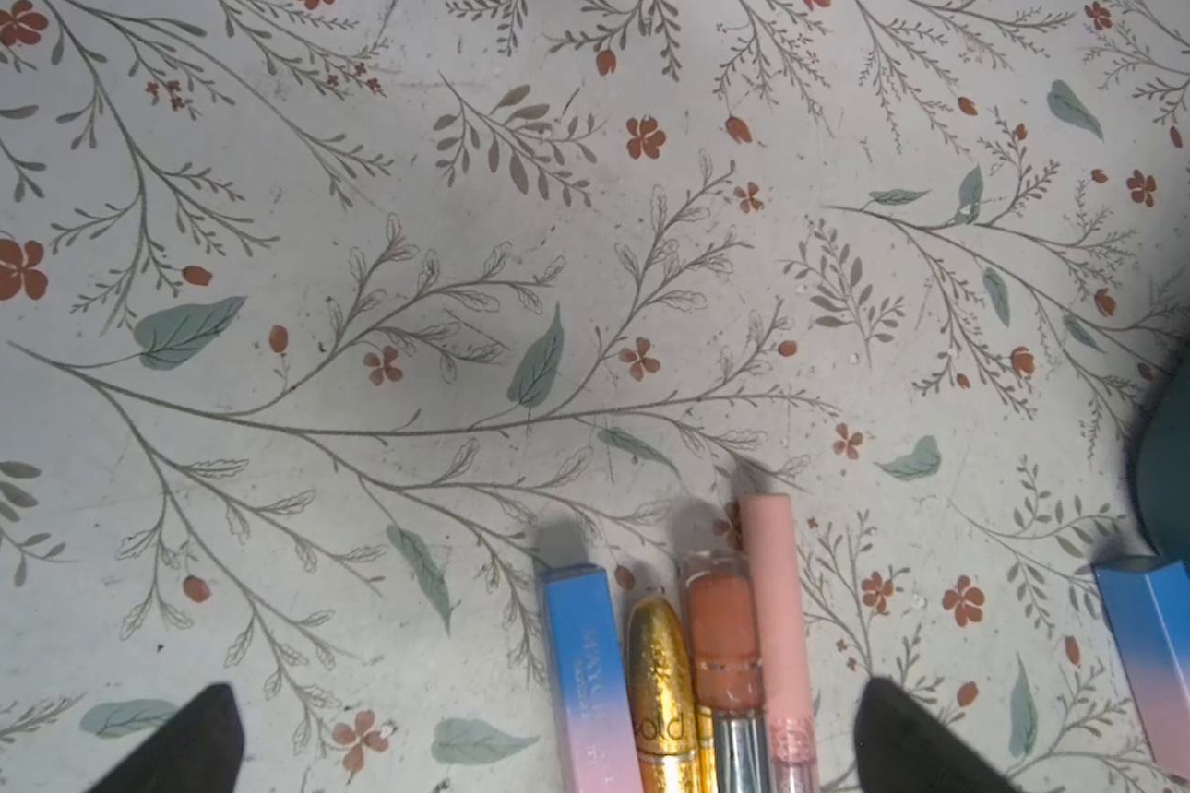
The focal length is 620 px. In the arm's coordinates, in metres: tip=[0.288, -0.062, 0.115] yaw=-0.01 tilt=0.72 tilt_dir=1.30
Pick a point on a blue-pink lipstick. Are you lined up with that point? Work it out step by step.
Blue-pink lipstick: at (1177, 671)
Where the gripper would land, going straight down: (471, 609)
Error right in the picture: about 0.245 m
Error up in the picture: about -0.026 m
Picture right, in the arm's axes = (cos(yaw), sin(yaw)) = (cos(-0.01), sin(-0.01)) = (1.000, -0.010)
Picture up, in the arm's axes = (-sin(yaw), cos(yaw)) = (0.010, 1.000)
Move = error right * picture right + error up * picture up = 0.245 * (1.000, -0.010) + (-0.026) * (0.010, 1.000) = (0.245, -0.028) m
Goal = tip + move = (0.288, -0.062) + (0.245, -0.028) = (0.533, -0.090) m
Distance to move = sqrt(0.245^2 + (-0.028)^2) = 0.247 m
Lined up (within 0.02 m)? 0.247 >= 0.02, so no
